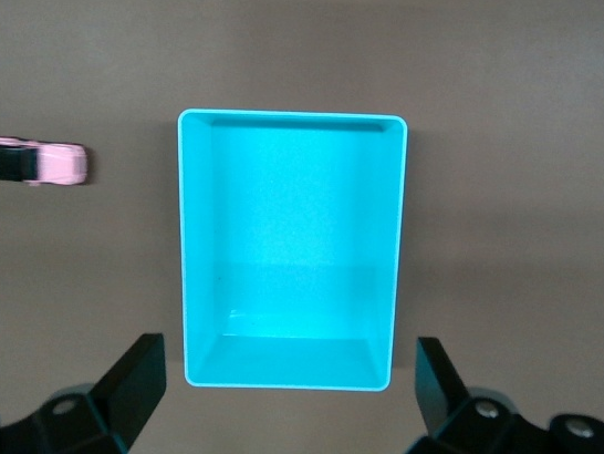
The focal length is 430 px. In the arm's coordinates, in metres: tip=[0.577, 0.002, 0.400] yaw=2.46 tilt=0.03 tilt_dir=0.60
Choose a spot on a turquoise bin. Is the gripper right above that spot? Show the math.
Turquoise bin: at (291, 196)
Where the gripper would land: (313, 191)
Gap right in the picture: about -0.028 m
Gap up in the picture: about -0.006 m
Picture right, in the arm's axes = (cos(yaw), sin(yaw)) = (cos(2.46), sin(2.46)) = (-0.777, 0.630)
Picture up, in the arm's axes = (-sin(yaw), cos(yaw)) = (-0.630, -0.777)
Move = gap right * picture right + gap up * picture up = -0.028 * (-0.777, 0.630) + (-0.006) * (-0.630, -0.777) = (0.026, -0.013) m
Target = tip + move = (0.577, 0.002) + (0.026, -0.013) = (0.603, -0.011) m
Distance to move = sqrt(0.026^2 + (-0.013)^2) = 0.029 m
Lined up (within 0.02 m)? 0.029 >= 0.02, so no
